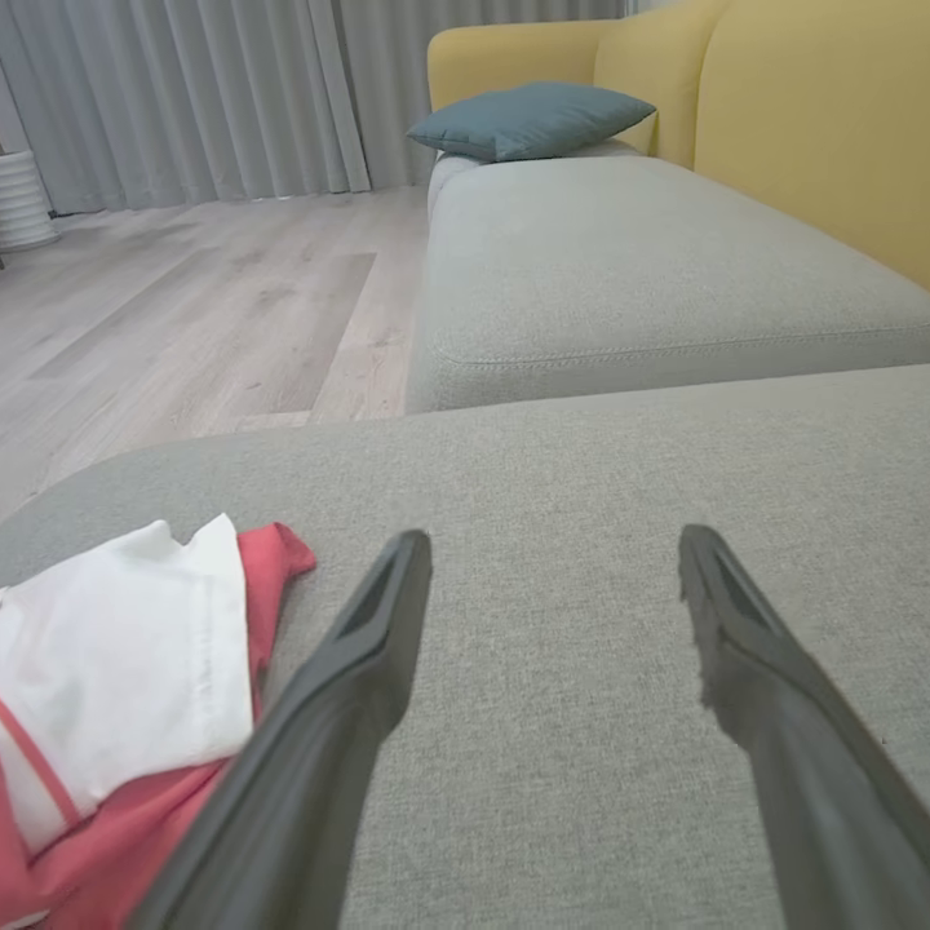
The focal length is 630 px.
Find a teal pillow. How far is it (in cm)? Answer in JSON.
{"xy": [536, 120], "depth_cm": 149.4}
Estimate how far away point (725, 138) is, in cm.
127.5
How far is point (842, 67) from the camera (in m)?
0.85
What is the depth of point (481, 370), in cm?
57.6
